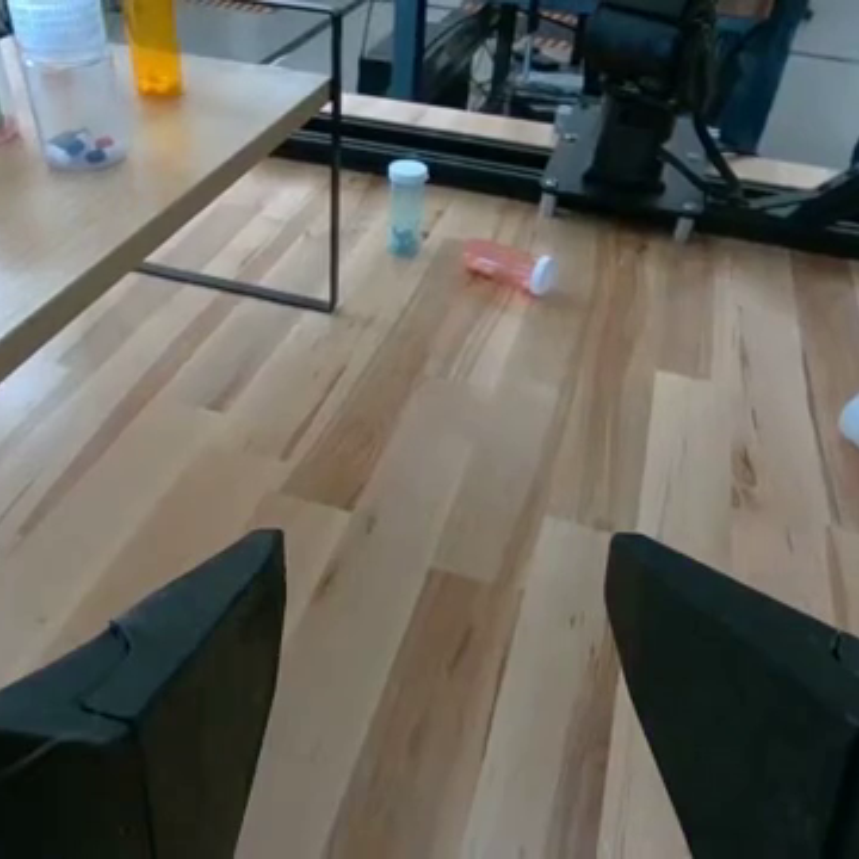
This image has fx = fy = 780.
If I jog the gripper right, will it be heading away from the orange bottle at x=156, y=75? Reply YES or NO.
YES
Which vertical image direction gets the gripper out of the way of the orange bottle?
down
